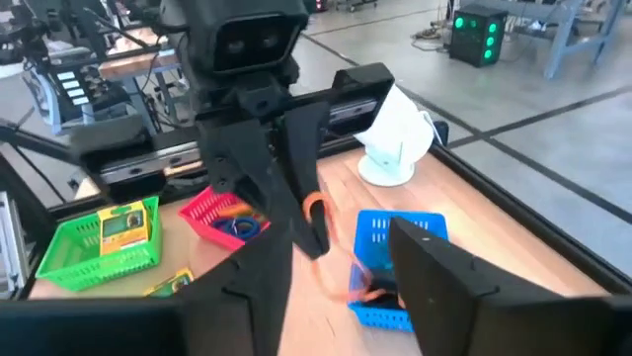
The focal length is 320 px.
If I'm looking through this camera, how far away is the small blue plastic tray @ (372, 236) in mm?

463 mm

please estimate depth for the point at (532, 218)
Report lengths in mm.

454 mm

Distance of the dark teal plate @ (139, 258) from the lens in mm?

dark teal plate not found

